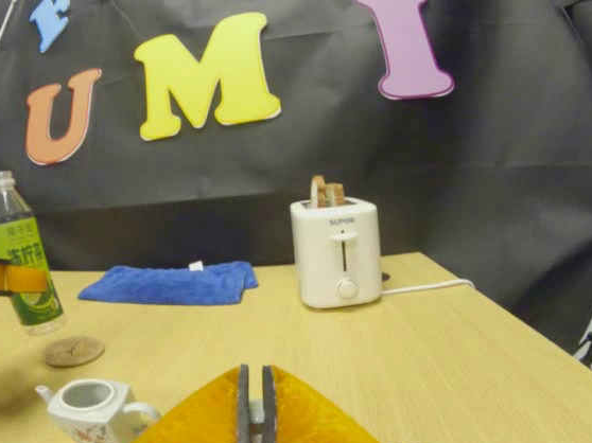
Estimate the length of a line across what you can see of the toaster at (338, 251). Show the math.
True size ≈ 12.8 cm
Endpoints: (294, 256), (378, 248)
Apparent size = √((378 − 294)² + (256 − 248)²) = 84 px
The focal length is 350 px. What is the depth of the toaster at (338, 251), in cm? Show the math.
Distance = focal length × true size ÷ apparent size = 350 × 12.8 ÷ 84 = 53.3 cm
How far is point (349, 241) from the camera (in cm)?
48.8
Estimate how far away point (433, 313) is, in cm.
44.1
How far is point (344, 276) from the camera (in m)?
0.501
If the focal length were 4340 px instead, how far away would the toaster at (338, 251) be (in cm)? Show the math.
Distance = focal length × true size ÷ apparent size = 4340 × 12.8 ÷ 84 = 661.3 cm
